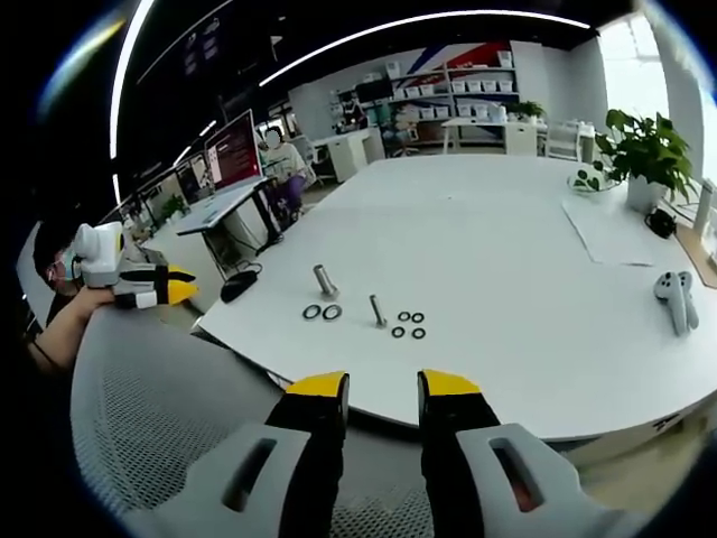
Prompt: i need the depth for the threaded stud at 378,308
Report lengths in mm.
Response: 325 mm

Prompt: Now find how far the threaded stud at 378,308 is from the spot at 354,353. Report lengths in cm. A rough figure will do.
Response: 7 cm

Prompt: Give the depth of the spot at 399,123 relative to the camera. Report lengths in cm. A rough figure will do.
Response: 412 cm

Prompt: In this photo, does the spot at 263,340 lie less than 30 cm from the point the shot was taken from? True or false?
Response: false

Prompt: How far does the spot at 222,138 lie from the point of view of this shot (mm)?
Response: 642 mm

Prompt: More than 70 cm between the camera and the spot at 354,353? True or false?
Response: false

